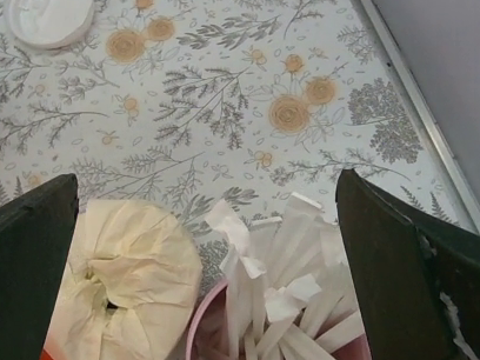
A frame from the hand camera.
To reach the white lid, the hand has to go left.
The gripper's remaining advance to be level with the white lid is 0.324 meters.
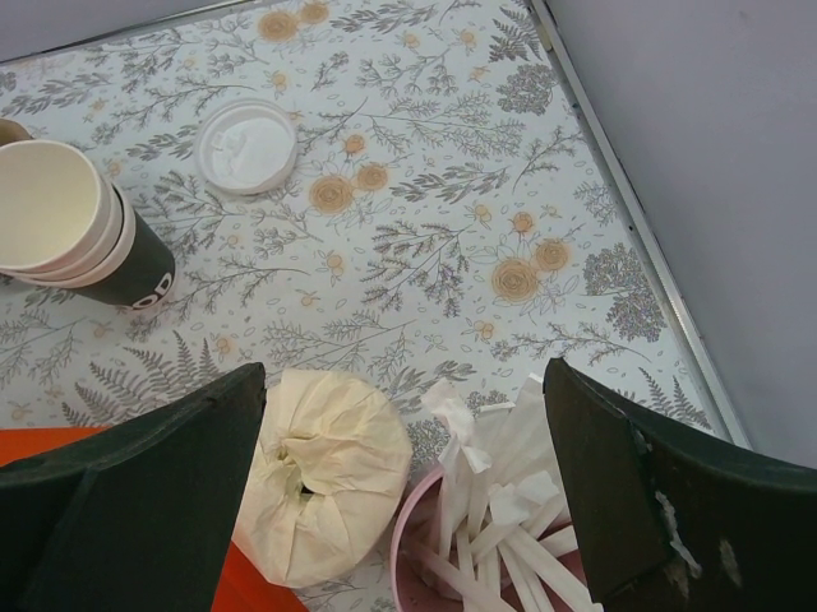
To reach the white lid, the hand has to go left.
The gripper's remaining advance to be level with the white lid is 0.334 meters.
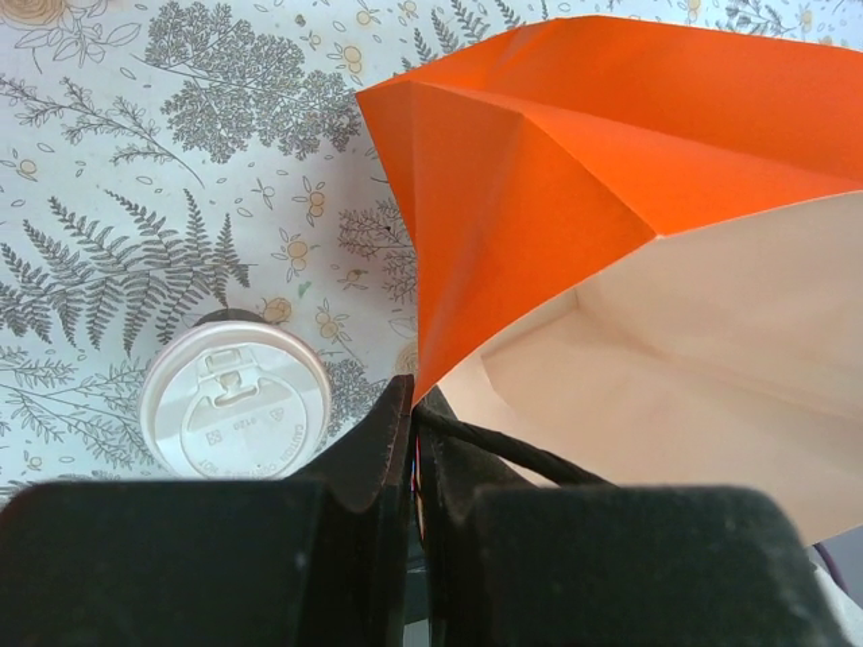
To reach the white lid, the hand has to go left.
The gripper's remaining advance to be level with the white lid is 0.052 meters.
